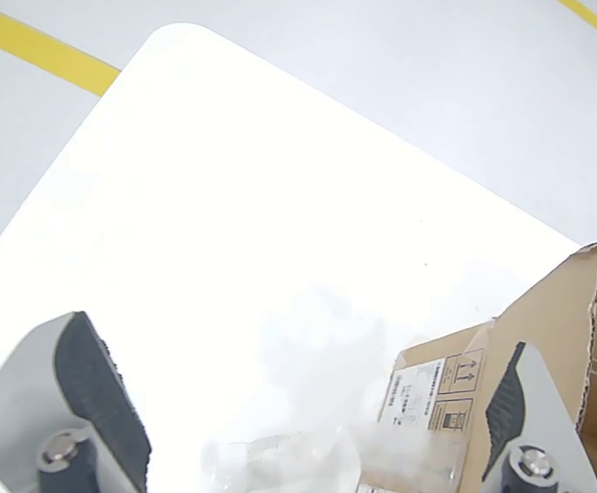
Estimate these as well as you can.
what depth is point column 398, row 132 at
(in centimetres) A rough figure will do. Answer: 137 cm
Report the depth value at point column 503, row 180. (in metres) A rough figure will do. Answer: 1.42 m
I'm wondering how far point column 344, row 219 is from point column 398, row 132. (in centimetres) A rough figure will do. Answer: 99 cm
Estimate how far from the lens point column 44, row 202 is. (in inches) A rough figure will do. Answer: 16 in
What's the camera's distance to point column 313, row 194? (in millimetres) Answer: 479 mm
